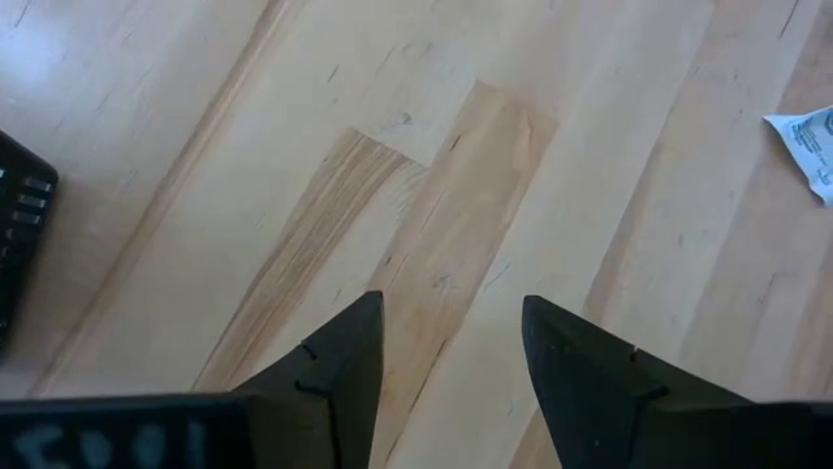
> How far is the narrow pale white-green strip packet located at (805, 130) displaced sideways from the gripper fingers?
16.7 centimetres right
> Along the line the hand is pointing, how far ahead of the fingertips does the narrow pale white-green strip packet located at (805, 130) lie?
10.2 centimetres
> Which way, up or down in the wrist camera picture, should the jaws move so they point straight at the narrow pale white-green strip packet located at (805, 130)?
up
